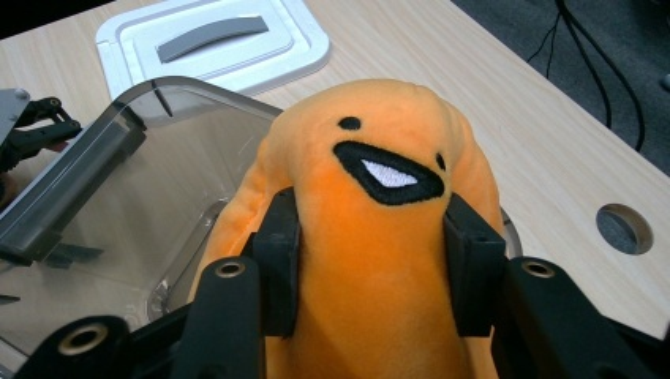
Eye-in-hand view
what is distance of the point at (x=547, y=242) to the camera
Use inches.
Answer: The point at (x=547, y=242) sits 12.1 inches from the camera.
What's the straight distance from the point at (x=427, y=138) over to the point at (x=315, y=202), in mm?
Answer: The vector from the point at (x=427, y=138) to the point at (x=315, y=202) has a length of 33 millimetres.
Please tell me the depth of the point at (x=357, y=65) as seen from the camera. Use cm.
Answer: From the lens, the point at (x=357, y=65) is about 39.3 centimetres away.
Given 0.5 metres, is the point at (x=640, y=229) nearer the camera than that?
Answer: yes
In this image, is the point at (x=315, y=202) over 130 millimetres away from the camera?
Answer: no
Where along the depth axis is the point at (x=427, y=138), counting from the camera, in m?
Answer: The depth of the point at (x=427, y=138) is 0.087 metres.
